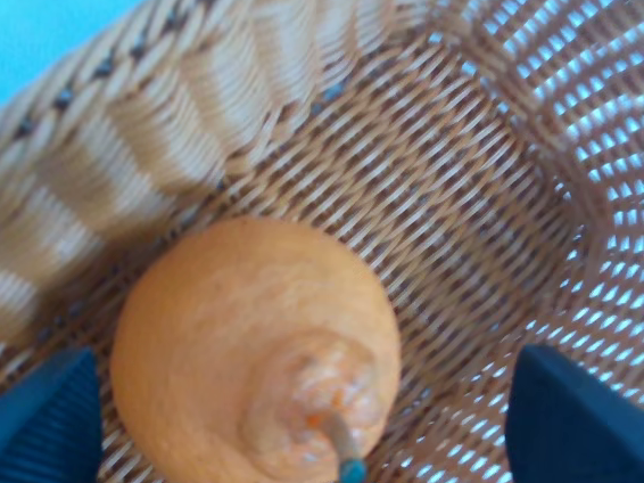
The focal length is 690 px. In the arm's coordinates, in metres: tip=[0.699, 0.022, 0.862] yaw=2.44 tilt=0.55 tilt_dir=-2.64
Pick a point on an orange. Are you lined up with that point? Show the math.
Orange: at (255, 352)
Where the gripper would land: (270, 377)
Offset right in the image ≈ -0.002 m
Offset up in the image ≈ 0.005 m
Image right, in the arm's axes = (cos(yaw), sin(yaw)) = (cos(2.44), sin(2.44)) = (-0.764, 0.645)
Image up, in the arm's axes = (-sin(yaw), cos(yaw)) = (-0.645, -0.764)
Move = offset right × image right + offset up × image up = -0.002 × (-0.764, 0.645) + 0.005 × (-0.645, -0.764) = (-0.002, -0.005) m
Goal = tip + move = (0.699, 0.022) + (-0.002, -0.005) = (0.697, 0.017) m
Distance to move = √((-0.002)² + (-0.005)²) = 0.005 m
Lined up (within 0.02 m)? 0.005 < 0.02, so yes
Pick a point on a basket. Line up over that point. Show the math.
Basket: at (258, 78)
Where the gripper would land: (270, 377)
Offset right in the image ≈ 0.004 m
Offset up in the image ≈ 0.081 m
Image right, in the arm's axes = (cos(yaw), sin(yaw)) = (cos(2.44), sin(2.44)) = (-0.764, 0.645)
Image up, in the arm's axes = (-sin(yaw), cos(yaw)) = (-0.645, -0.764)
Move = offset right × image right + offset up × image up = 0.004 × (-0.764, 0.645) + 0.081 × (-0.645, -0.764) = (-0.055, -0.059) m
Goal = tip + move = (0.699, 0.022) + (-0.055, -0.059) = (0.644, -0.037) m
Distance to move = √((-0.055)² + (-0.059)²) = 0.081 m
Already lined up (within 0.02 m)? 0.081 ≥ 0.02, so no
